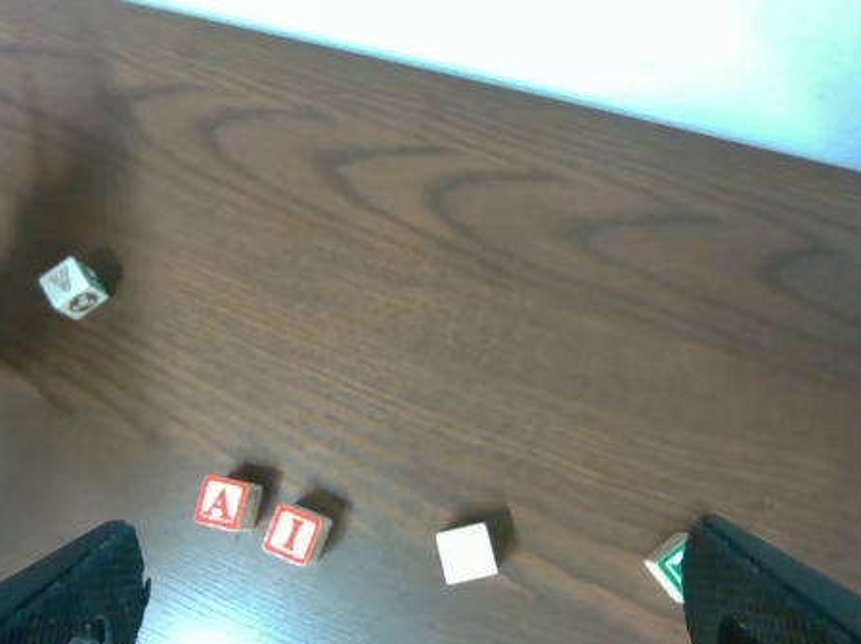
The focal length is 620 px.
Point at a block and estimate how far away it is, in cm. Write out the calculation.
Pixel: (467, 551)
Edges: (440, 560), (492, 547)
Size in the image = √((492 - 440)² + (560 - 547)²) = 54 px
Real size ≈ 3.2 cm
Distance from the camera = focal length × real size / size in the image = 620 × 3.2 / 54 = 36.7 cm
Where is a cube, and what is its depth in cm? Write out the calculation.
Pixel: (297, 534)
Edges: (270, 524), (323, 545)
Size in the image = √((323 - 270)² + (545 - 524)²) = 57 px
Real size ≈ 3.6 cm
Distance from the camera = focal length × real size / size in the image = 620 × 3.6 / 57 = 39.2 cm
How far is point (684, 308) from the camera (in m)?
0.424
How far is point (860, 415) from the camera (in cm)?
39.2
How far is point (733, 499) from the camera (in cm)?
38.7
